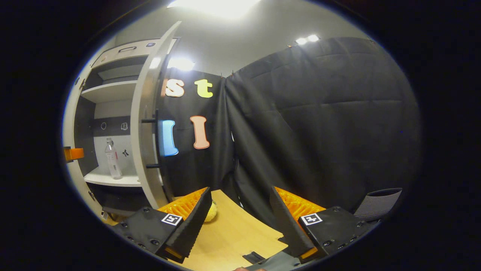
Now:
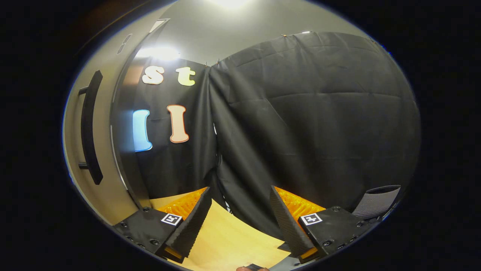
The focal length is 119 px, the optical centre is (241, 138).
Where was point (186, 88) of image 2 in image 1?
[205, 100]
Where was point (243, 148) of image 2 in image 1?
[258, 154]
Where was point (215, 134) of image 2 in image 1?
[233, 141]
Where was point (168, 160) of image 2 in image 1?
[191, 164]
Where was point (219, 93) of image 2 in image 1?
[235, 104]
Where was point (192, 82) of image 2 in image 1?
[210, 94]
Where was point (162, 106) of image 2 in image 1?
[186, 117]
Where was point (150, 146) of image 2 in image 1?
[176, 152]
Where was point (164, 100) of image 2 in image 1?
[186, 111]
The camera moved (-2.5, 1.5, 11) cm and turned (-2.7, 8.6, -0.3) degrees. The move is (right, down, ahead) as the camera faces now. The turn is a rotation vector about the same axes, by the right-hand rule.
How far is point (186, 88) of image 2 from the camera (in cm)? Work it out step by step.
Match in image 1: (205, 100)
Lens distortion: too large to triangulate
Depth ≈ 83.7 cm
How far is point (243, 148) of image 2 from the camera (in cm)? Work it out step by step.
Match in image 1: (258, 154)
Lens distortion: small
Corrected for the turn = (258, 154) rotated by (2.7, -8.6, 0.3) degrees = (240, 148)
Parallax in x = 240 - 243 = -3 px, too small to triangulate
Depth ≈ 76.6 cm
